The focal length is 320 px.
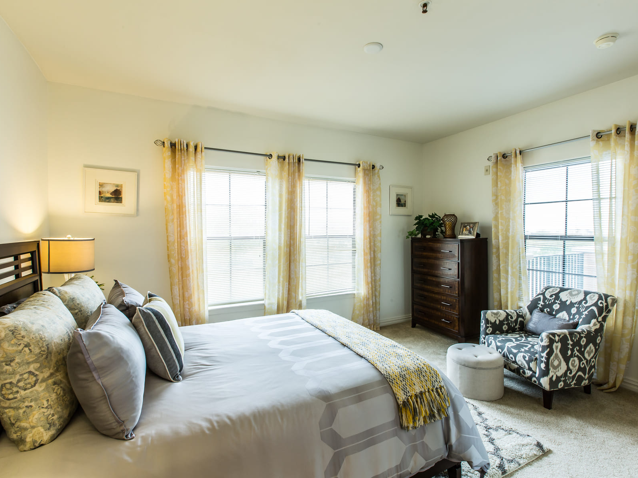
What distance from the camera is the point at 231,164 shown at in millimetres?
3670

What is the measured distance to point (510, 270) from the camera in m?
3.64

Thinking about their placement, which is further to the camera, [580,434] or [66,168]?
[66,168]

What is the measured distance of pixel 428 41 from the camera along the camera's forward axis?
7.44ft

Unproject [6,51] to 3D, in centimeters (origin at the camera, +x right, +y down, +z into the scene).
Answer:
(-199, -120, 210)

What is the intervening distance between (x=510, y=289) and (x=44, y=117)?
4.89 m

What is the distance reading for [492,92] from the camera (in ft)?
10.2

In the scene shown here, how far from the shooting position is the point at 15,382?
110cm

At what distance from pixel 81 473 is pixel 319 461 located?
0.85 metres

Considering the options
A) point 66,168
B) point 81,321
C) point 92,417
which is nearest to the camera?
point 92,417

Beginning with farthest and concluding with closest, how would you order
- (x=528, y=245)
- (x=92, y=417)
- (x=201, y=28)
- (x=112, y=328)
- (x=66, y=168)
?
1. (x=528, y=245)
2. (x=66, y=168)
3. (x=201, y=28)
4. (x=112, y=328)
5. (x=92, y=417)

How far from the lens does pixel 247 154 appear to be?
3.75m

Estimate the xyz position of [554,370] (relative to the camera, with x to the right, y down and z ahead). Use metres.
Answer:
(1.80, 1.01, 2.43)

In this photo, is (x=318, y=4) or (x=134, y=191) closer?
(x=318, y=4)

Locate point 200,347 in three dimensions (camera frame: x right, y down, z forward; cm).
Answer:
(-74, 69, 206)

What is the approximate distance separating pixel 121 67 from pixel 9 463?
2731 mm

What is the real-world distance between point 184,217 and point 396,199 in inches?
115

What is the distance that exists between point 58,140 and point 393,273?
4151mm

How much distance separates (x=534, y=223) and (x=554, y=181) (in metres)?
0.48

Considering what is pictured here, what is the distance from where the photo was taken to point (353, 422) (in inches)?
57.9

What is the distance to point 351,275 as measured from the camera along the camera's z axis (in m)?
4.52

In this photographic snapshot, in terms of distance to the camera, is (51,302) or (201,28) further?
(201,28)

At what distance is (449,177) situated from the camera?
15.0 feet
